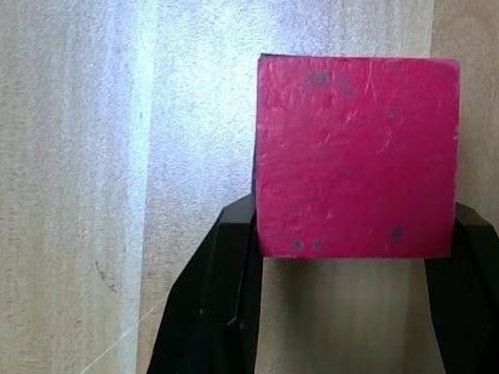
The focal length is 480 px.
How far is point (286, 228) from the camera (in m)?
0.099
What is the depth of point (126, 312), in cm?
14.9
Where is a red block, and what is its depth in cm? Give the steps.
Location: (357, 133)
Edge pixels: (256, 156), (455, 160)
Size in the image = sqrt((455 - 256)^2 + (160 - 156)^2) = 199 px
Physical size ≈ 4.1 cm
Distance = focal length * physical size / size in the image = 480 * 4.1 / 199 = 9.9 cm
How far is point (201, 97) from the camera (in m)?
0.147
